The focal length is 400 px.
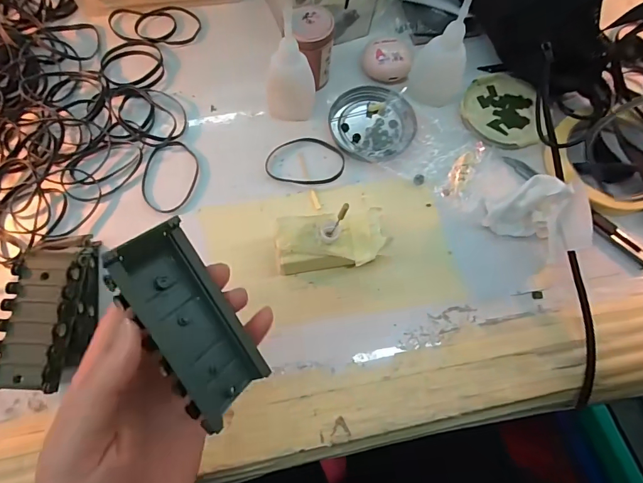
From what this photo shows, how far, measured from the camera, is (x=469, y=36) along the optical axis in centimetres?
42.1

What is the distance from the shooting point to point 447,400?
0.297m

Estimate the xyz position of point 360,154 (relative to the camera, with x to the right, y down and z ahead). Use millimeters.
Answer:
(34, -78, 353)

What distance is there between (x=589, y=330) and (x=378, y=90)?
259 millimetres

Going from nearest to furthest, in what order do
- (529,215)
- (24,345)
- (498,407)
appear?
(24,345), (498,407), (529,215)

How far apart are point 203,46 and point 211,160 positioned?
0.460 ft

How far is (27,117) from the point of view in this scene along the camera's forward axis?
1.150 ft

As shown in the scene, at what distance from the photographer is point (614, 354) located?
306 millimetres

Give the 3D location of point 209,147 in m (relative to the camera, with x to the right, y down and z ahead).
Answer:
(-0.103, -0.086, 0.354)

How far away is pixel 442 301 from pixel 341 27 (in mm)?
282

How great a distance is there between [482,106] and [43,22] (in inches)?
17.74

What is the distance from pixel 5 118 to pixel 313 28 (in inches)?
11.17

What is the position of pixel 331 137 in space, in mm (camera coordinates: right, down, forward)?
(9, -97, 363)

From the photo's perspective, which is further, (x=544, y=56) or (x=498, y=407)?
(x=544, y=56)

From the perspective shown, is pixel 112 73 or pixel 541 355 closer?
pixel 541 355

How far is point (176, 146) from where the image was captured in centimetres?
35.4

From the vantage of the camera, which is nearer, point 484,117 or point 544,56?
point 544,56

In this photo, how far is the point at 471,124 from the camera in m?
0.372

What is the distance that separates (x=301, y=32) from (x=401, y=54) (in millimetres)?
104

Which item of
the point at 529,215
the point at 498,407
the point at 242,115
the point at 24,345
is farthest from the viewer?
the point at 242,115

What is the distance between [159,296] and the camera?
0.192 metres

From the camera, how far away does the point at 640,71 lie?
399 millimetres

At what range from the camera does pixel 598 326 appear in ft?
1.021
